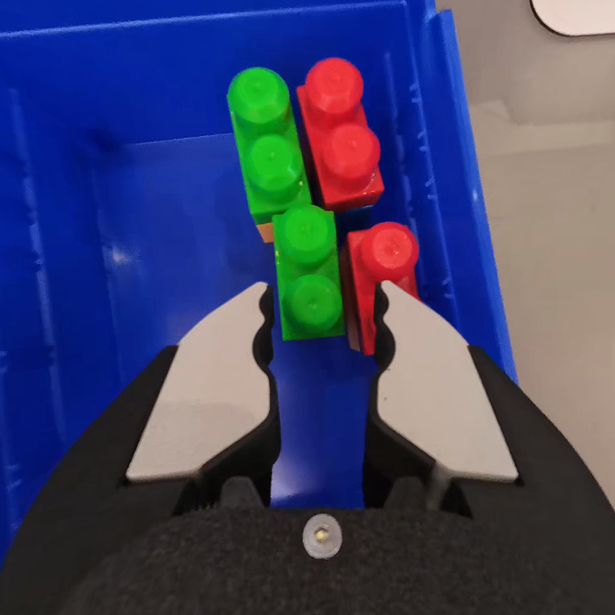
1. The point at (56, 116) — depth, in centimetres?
Roughly 19.5 centimetres from the viewpoint.
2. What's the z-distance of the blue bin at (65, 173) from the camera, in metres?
Estimated at 0.199 metres.
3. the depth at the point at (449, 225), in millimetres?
139 millimetres.
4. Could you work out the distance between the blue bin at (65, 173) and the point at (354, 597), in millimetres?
roughly 243 millimetres
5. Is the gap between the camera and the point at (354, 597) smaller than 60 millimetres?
yes
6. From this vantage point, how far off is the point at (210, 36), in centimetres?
I'd say 16.0 centimetres.
